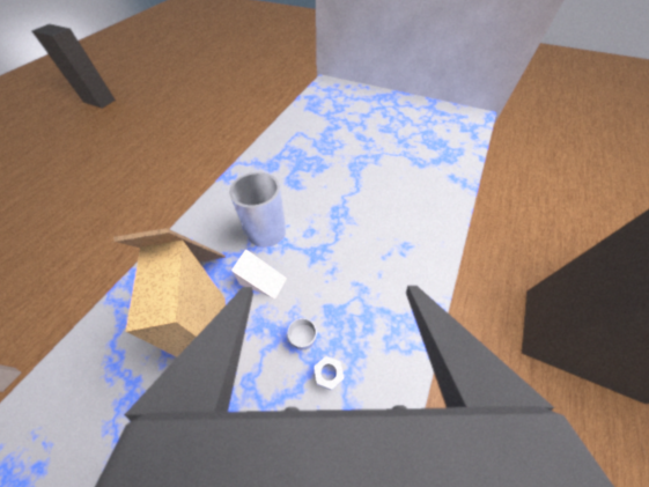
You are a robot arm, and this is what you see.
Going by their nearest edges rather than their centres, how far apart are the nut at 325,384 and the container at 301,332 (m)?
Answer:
0.027 m
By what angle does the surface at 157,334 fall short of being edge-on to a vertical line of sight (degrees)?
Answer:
0 degrees
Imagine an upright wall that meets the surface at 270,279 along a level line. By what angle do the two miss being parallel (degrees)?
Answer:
54 degrees
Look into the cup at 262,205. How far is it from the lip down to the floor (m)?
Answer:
0.110 m
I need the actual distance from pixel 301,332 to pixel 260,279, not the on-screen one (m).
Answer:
0.116 m
